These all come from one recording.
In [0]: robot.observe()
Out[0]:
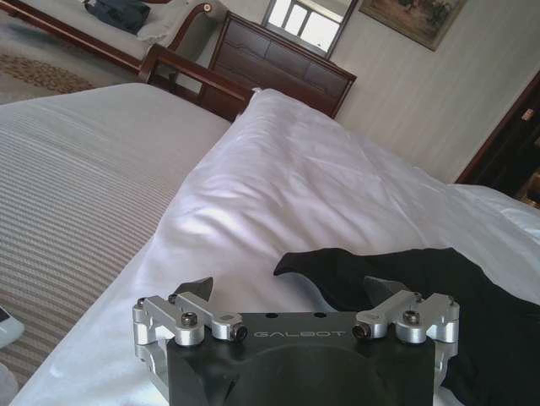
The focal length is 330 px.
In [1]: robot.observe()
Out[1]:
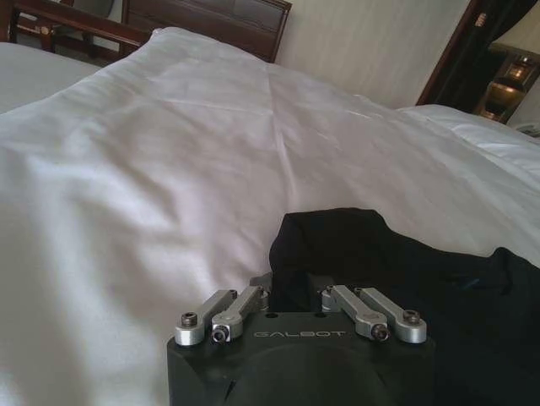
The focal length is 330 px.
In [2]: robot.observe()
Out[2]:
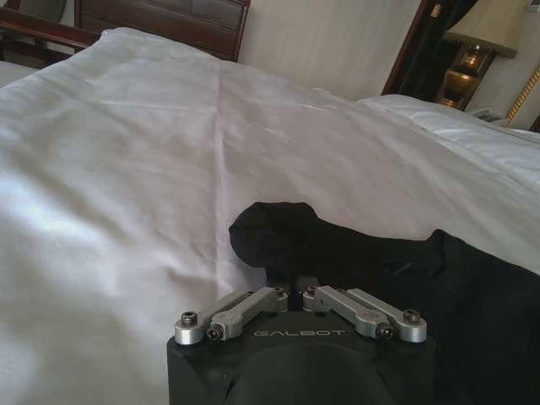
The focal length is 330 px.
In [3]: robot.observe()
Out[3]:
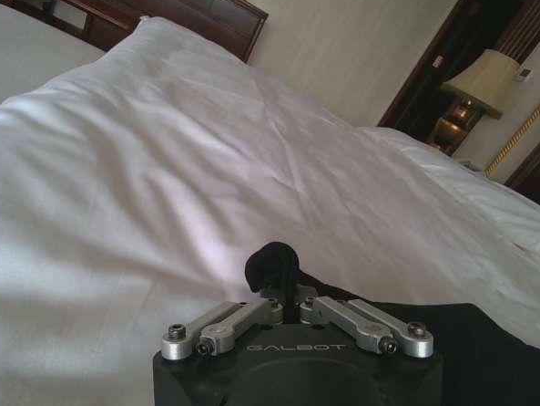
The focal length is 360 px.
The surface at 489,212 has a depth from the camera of 1.09 metres.
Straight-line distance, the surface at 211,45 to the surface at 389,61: 2.75 metres.
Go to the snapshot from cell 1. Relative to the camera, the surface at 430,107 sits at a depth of 1.43 metres.
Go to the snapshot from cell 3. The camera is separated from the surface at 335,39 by 3.33 metres.
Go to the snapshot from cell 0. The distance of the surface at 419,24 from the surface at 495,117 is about 1.19 metres.
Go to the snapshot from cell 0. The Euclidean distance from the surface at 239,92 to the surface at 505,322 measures 1.27 metres.
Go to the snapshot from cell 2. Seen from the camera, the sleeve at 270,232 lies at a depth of 0.24 metres.
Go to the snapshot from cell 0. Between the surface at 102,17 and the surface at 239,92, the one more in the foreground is the surface at 239,92.
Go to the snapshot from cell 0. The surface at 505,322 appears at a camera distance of 0.38 metres.
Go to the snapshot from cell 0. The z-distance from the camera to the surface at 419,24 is 2.97 metres.
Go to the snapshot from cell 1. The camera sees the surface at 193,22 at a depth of 2.42 metres.
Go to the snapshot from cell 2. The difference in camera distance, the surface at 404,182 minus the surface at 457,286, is 0.23 metres.
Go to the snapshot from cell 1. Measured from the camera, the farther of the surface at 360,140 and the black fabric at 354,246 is the surface at 360,140.
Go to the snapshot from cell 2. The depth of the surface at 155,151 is 0.36 metres.
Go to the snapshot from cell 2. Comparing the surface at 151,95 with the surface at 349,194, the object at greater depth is the surface at 151,95.
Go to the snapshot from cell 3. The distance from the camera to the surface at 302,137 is 0.69 metres.
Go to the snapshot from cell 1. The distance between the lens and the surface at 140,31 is 1.17 metres.
